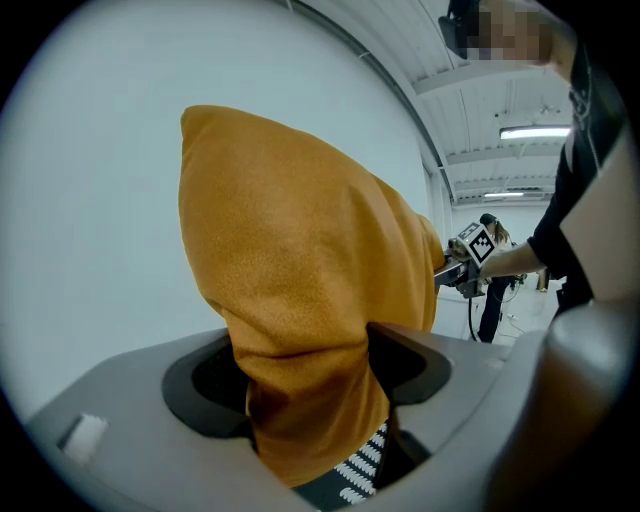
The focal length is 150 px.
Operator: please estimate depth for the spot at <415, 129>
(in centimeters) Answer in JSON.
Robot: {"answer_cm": 129.4}
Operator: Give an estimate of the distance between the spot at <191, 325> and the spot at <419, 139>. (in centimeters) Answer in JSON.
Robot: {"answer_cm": 259.8}
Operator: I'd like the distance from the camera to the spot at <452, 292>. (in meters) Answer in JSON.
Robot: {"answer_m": 0.990}
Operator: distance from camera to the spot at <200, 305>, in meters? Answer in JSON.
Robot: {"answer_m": 0.249}
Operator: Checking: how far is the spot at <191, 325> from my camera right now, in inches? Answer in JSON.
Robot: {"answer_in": 9.2}
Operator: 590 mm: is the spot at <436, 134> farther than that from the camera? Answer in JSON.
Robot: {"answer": true}
